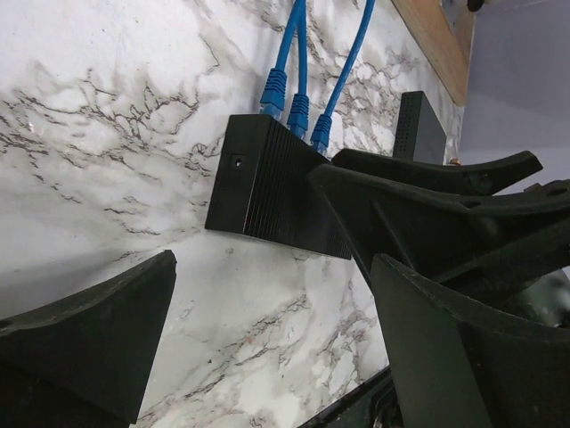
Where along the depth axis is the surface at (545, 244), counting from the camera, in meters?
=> 0.143
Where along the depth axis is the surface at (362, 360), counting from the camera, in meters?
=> 0.414
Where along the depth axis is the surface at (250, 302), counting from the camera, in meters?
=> 0.231
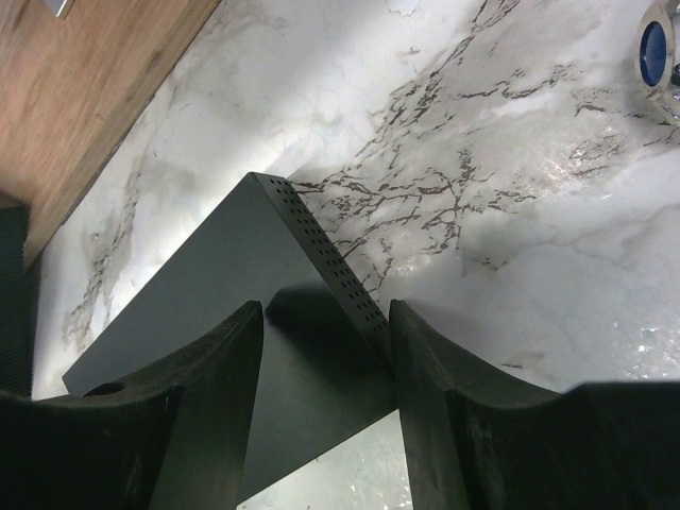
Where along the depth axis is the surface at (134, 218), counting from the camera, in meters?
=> 0.219
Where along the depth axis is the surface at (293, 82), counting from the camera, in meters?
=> 0.173
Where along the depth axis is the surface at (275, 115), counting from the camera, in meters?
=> 0.178
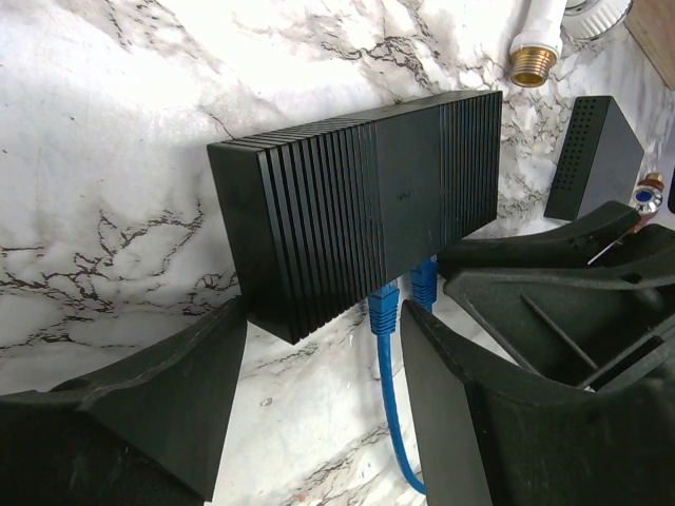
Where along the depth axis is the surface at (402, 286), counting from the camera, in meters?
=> 0.219
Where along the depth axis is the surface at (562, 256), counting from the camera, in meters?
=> 0.226
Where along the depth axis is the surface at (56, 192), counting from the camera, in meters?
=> 0.105
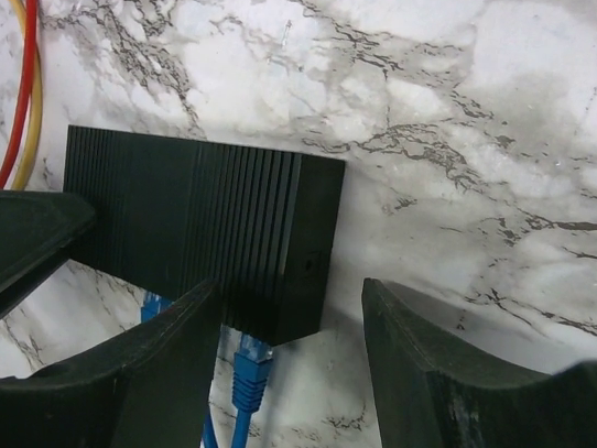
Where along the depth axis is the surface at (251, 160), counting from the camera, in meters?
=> 0.149
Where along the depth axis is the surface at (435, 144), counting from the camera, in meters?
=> 0.140
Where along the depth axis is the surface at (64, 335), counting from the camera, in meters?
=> 0.268
